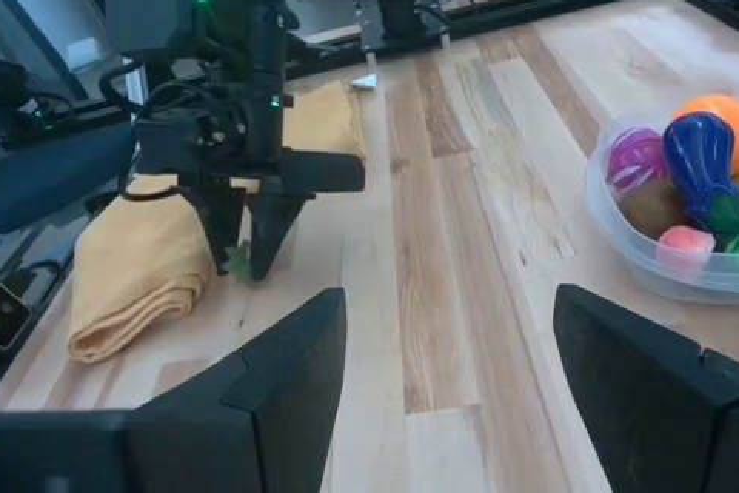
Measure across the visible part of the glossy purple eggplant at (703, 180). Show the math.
Physical size ≈ 6.9 cm
Edges: (693, 112), (711, 231)
Size in the image = √((711 - 693)² + (231 - 112)²) = 120 px
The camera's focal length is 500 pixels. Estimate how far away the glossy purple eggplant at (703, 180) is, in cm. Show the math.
Distance from the camera = focal length × physical size / size in the image = 500 × 6.9 / 120 = 28.8 cm
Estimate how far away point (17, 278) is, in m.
0.437
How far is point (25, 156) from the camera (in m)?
1.638
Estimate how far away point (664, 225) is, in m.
0.293
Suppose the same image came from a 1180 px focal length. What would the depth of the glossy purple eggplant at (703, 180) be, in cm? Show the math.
Distance from the camera = focal length × physical size / size in the image = 1180 × 6.9 / 120 = 67.8 cm
